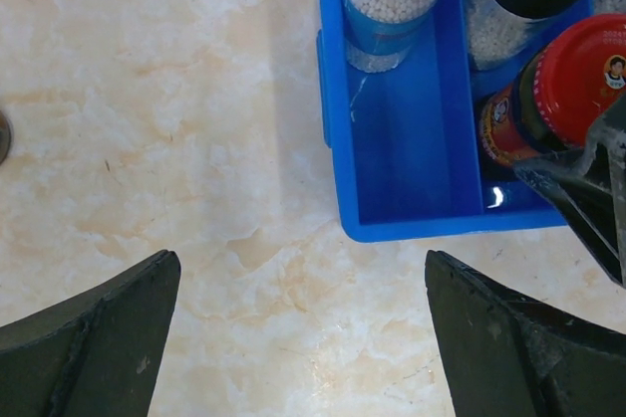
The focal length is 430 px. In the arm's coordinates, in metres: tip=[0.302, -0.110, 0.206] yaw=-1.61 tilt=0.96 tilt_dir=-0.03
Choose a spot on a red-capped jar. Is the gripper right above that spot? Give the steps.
Red-capped jar: pixel (614, 49)
Going straight down, the gripper lands at: (304, 252)
Gap right in the picture ≈ 0.143 m
Gap up in the picture ≈ 0.095 m
Picture right, in the arm's axes = (cos(yaw), sin(yaw)) = (cos(-1.61), sin(-1.61)) = (-0.039, -0.999)
Picture up, in the arm's axes = (-sin(yaw), cos(yaw)) = (0.999, -0.039)
Move = gap right * picture right + gap up * picture up = 0.143 * (-0.039, -0.999) + 0.095 * (0.999, -0.039) = (0.089, -0.147) m
Goal = tip + move = (0.302, -0.110) + (0.089, -0.147) = (0.391, -0.257) m
Length of the move = sqrt(0.089^2 + (-0.147)^2) = 0.172 m
Lined up (within 0.02 m)? 0.172 >= 0.02, so no
